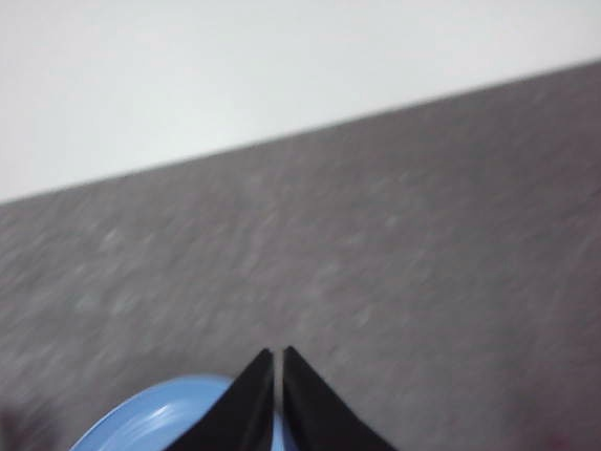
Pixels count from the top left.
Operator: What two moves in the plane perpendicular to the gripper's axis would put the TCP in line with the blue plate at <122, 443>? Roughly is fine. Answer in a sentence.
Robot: Move 13 cm to the left and 21 cm down.
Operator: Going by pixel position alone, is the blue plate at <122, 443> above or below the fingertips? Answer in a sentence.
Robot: The blue plate at <122, 443> appears below the fingertips in the photo.
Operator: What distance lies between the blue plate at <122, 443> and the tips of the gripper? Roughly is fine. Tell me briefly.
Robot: Approximately 32 cm.
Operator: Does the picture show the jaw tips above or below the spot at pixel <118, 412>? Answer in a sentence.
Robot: The jaw tips appear above the spot at pixel <118, 412> in the picture.
